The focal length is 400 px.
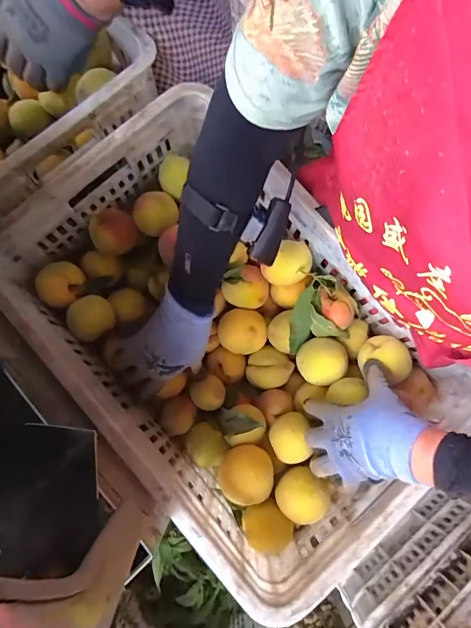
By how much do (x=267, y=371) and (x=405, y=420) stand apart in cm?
21.4

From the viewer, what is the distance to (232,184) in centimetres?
38.7

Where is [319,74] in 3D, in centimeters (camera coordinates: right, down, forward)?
(5.4, -15.5, 25.6)

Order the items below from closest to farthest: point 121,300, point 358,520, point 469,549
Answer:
point 358,520
point 121,300
point 469,549

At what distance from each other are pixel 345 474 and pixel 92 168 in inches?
18.10

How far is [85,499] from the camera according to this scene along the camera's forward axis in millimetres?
331

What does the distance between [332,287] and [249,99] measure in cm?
28.2

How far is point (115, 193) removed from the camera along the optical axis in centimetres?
54.6

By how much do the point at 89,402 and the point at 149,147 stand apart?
1.100 ft

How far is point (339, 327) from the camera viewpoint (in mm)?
509

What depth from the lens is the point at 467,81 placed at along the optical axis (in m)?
0.179

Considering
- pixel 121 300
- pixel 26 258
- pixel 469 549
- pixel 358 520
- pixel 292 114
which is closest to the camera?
pixel 292 114

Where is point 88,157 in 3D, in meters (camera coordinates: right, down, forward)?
(-0.175, -0.187, 0.469)

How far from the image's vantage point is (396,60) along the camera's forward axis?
0.201 meters

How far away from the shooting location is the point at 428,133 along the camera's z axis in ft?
0.671

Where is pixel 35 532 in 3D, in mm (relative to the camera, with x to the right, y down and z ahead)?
(-163, 178, 322)

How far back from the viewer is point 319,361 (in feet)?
1.661

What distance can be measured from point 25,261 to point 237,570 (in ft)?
1.449

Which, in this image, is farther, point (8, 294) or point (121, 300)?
point (121, 300)

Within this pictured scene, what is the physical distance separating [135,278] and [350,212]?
0.372 metres

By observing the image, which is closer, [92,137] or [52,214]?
[52,214]

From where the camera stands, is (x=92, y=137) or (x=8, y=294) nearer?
(x=8, y=294)

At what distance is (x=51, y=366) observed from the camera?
43.4 centimetres
